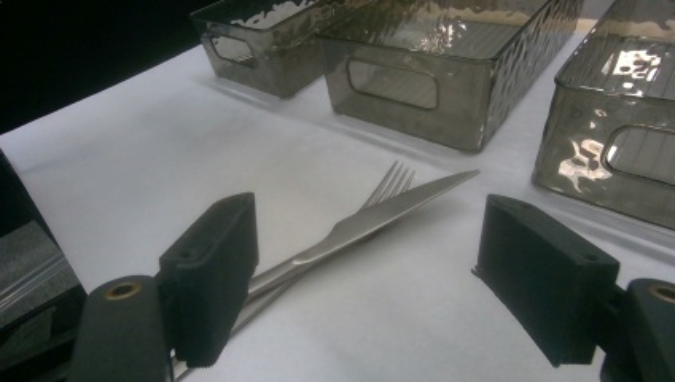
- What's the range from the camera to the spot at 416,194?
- Approximately 21.8 cm
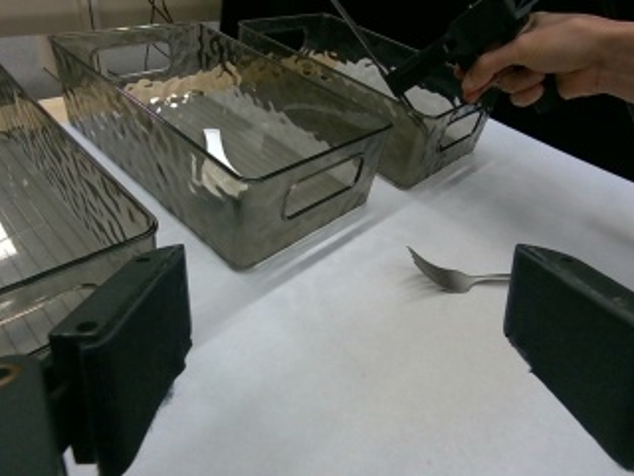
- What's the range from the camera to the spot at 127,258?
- Approximately 20.0 cm
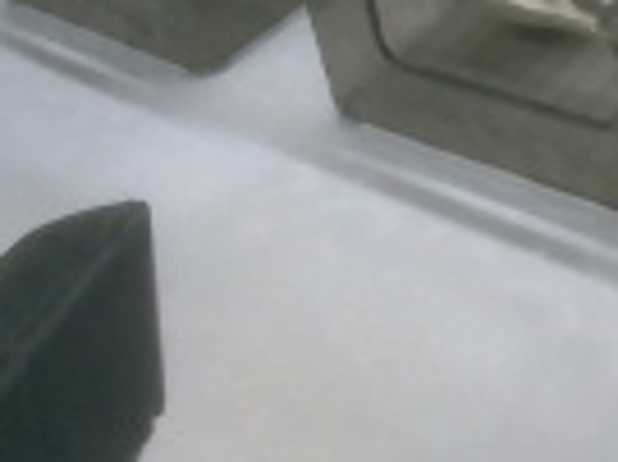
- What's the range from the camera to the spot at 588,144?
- Approximately 26.4 cm
